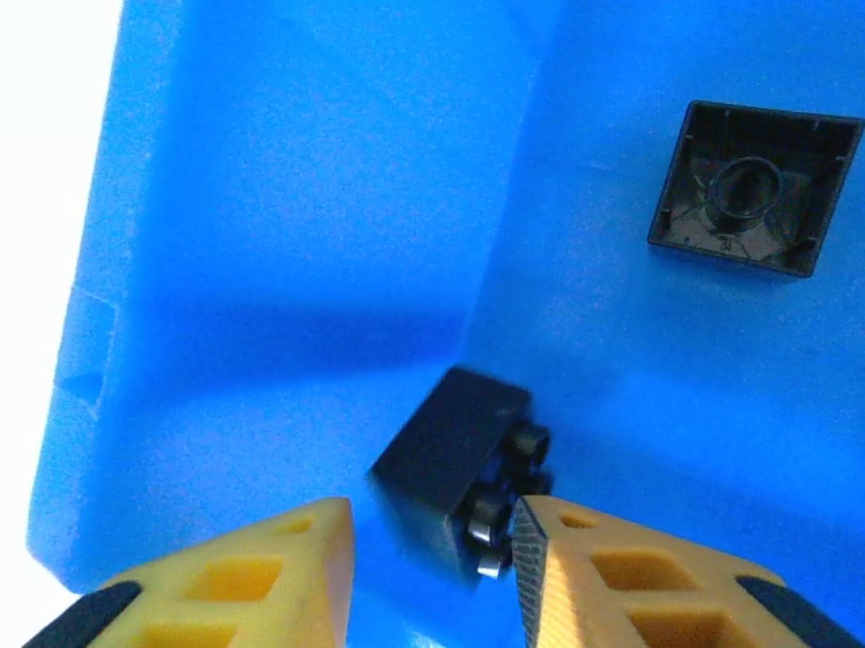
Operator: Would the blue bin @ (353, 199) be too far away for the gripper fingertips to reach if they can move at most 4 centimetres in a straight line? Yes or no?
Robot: yes
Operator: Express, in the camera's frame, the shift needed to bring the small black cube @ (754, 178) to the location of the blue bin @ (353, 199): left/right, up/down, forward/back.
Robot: 8.3 centimetres left; 0.9 centimetres down; 1.7 centimetres back
